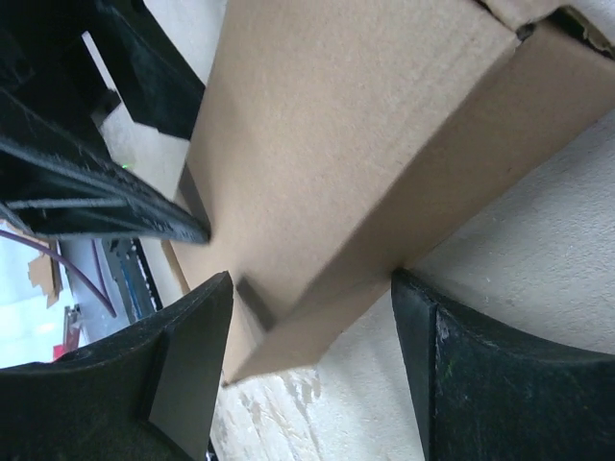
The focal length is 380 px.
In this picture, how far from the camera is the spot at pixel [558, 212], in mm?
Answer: 107 mm
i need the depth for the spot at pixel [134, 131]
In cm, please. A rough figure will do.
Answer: 39 cm
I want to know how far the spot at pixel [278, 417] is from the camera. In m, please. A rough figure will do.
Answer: 0.25 m
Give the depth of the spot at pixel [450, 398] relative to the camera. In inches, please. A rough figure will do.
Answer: 3 in
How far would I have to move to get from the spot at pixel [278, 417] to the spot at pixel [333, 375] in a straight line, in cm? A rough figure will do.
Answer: 8 cm
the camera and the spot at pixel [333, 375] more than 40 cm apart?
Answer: No
